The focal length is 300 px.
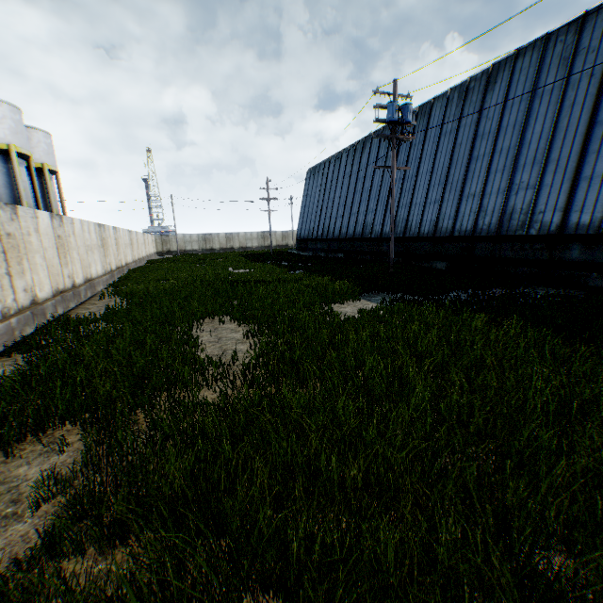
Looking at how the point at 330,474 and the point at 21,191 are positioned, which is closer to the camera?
the point at 330,474

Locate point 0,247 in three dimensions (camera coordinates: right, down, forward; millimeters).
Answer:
(-7734, -1392, 7746)

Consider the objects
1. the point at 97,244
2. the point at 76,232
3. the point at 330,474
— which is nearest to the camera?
the point at 330,474

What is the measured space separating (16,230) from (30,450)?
25.2 ft

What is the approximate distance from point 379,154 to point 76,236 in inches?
930

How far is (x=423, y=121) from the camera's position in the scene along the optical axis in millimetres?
21859

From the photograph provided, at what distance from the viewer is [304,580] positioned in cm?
210

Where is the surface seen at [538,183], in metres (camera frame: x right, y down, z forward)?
(11.11, -5.54, 14.13)

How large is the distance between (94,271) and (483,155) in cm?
2204

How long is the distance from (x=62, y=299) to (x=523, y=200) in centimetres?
2056

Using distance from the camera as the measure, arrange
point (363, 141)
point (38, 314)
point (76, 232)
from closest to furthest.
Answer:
point (38, 314)
point (76, 232)
point (363, 141)

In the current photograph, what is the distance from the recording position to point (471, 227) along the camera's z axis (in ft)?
56.5

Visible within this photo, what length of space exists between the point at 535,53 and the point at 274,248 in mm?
48193

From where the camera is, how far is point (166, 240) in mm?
52844

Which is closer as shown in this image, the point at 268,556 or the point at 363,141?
the point at 268,556

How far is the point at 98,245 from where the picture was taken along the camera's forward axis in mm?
16812

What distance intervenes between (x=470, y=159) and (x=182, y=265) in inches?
924

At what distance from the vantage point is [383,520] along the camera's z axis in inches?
93.3

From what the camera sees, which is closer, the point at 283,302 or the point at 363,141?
the point at 283,302

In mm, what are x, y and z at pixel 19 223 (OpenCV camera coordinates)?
(-8233, -2268, 8797)

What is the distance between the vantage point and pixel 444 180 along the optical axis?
63.4 ft

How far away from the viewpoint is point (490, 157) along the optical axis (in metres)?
16.5

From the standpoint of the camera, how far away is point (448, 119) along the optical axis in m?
19.7
